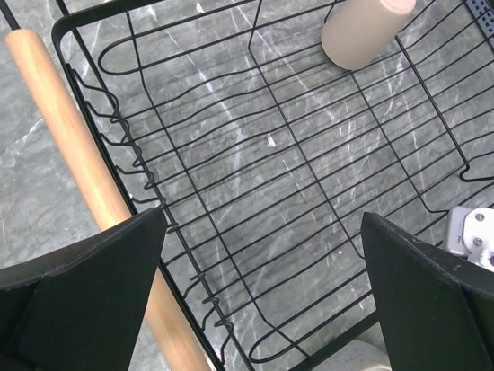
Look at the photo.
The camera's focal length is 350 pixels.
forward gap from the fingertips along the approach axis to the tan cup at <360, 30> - 11.8 in
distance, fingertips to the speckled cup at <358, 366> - 10.3 in
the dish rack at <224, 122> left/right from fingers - 2.4 in to the left
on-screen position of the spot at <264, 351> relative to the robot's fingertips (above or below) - below
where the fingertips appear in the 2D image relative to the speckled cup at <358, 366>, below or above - above
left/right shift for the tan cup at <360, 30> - 3.8 in to the right
